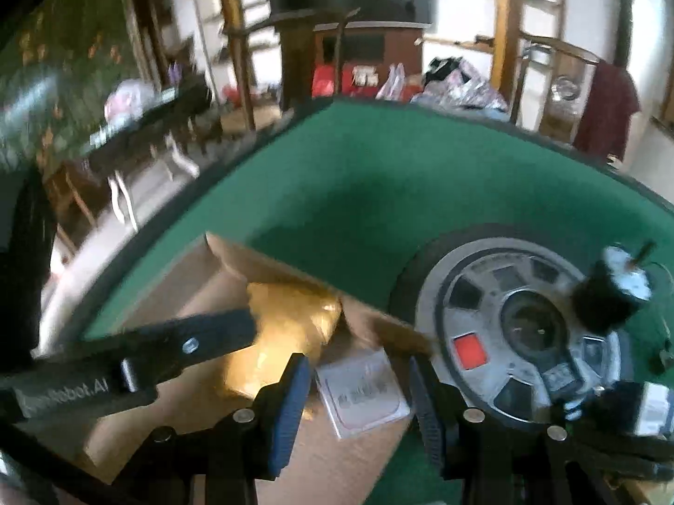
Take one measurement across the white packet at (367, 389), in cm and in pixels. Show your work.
Actual size ≈ 4.2 cm
Opposite edges: (325, 406), (396, 378)
Size in pixels = √((396 - 325)² + (406 - 378)²) = 76 px
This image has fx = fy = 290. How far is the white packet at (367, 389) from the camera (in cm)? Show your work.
Depth = focal length · actual size / size in pixels = 290 · 4.2 / 76 = 16.0 cm
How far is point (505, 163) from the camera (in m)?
0.332
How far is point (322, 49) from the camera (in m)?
1.561
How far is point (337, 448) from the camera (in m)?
0.149
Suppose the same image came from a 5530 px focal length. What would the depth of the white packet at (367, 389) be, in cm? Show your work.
Depth = focal length · actual size / size in pixels = 5530 · 4.2 / 76 = 305.6 cm
